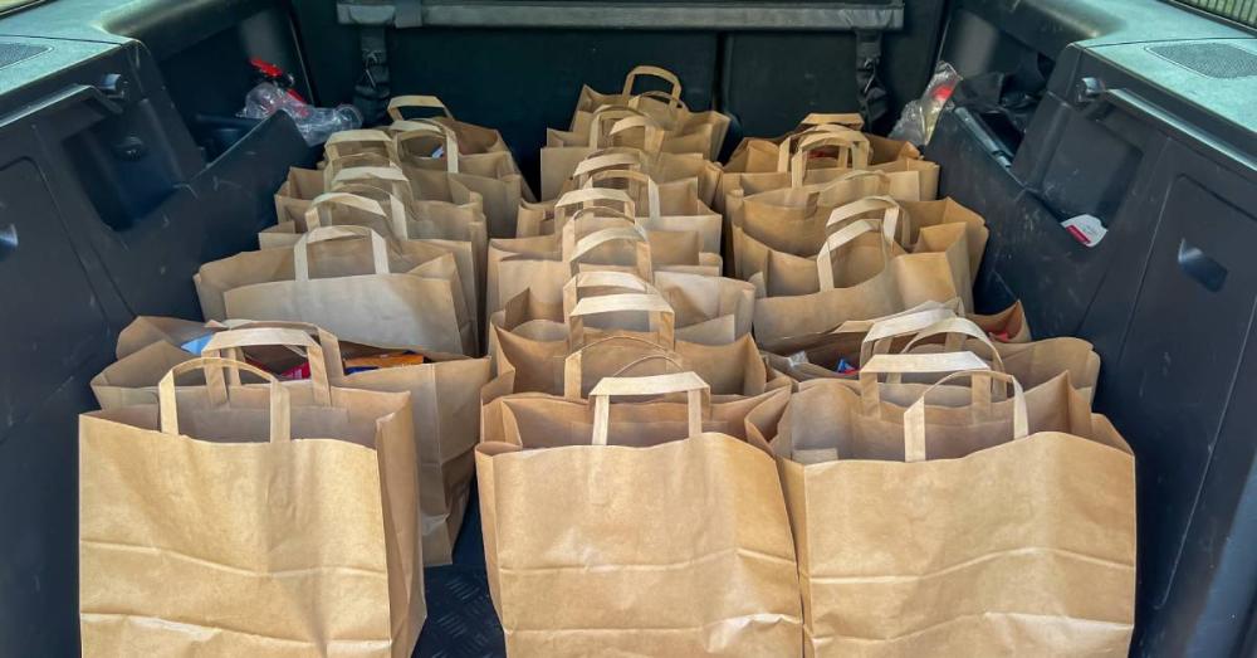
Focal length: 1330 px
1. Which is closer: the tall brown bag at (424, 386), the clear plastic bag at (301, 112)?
the tall brown bag
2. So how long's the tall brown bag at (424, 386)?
1 ft
